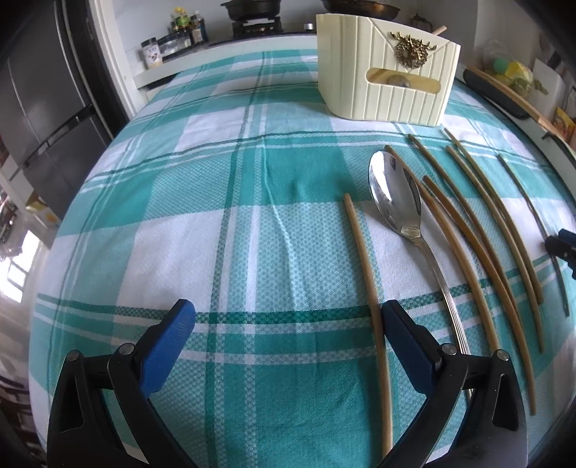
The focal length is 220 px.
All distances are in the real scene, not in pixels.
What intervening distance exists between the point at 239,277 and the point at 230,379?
59 mm

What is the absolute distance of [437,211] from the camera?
0.440ft

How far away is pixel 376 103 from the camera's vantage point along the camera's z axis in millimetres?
198

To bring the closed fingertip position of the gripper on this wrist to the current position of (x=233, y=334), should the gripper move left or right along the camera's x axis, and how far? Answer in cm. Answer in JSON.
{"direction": "left", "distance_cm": 2.8}

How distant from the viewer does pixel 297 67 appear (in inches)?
14.36

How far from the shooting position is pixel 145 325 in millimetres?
112

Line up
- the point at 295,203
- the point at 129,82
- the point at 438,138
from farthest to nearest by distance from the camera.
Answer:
the point at 129,82 → the point at 438,138 → the point at 295,203

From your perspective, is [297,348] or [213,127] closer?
[297,348]

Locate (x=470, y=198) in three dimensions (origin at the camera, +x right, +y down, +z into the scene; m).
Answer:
(0.167, -0.036, 0.149)

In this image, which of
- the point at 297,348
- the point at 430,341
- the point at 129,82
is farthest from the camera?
the point at 129,82

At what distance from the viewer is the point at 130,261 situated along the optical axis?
0.455 feet

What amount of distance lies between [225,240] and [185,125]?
0.205 metres

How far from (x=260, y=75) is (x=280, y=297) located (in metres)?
0.415

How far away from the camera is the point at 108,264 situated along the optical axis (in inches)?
5.47

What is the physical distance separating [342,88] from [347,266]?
18.9 cm

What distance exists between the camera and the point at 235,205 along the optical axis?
15.8cm

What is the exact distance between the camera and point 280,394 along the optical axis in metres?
0.090

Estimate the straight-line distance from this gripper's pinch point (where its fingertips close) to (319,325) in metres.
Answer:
0.030

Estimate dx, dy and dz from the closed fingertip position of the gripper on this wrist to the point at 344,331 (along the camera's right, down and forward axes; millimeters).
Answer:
(31, 13, -24)

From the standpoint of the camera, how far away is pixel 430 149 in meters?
0.187

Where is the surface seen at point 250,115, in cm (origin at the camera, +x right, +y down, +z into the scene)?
(-4.3, -14.9, 23.9)

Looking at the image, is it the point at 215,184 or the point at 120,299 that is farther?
the point at 215,184

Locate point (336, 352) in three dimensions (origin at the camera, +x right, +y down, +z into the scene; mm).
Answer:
(25, 58, 100)

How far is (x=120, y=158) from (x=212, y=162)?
0.169 meters

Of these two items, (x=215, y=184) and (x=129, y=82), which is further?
(x=129, y=82)

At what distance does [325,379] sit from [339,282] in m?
0.054

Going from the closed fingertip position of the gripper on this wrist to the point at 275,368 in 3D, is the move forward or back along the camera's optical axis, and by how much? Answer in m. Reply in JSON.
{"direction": "back", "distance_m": 0.033}
